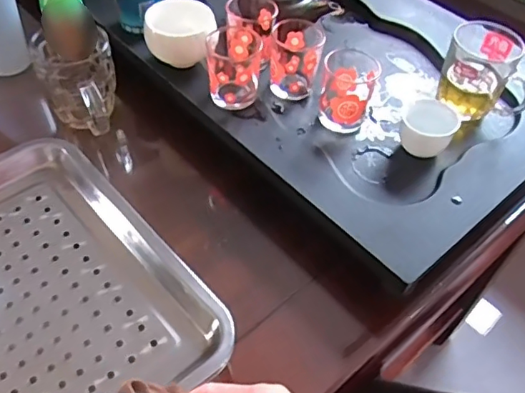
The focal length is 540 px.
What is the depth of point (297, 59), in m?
0.554
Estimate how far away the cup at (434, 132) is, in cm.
54.2
